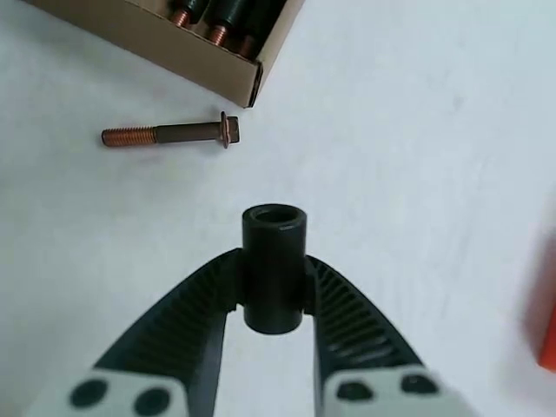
[INFO] deeper of the loose bolt at pixel column 173, row 133 and the black sleeve at pixel column 272, row 265: The loose bolt
[INFO] the black sleeve at pixel column 272, row 265 span across: 0.024 m
[INFO] length estimate for the black sleeve at pixel column 272, row 265: 0.045 m
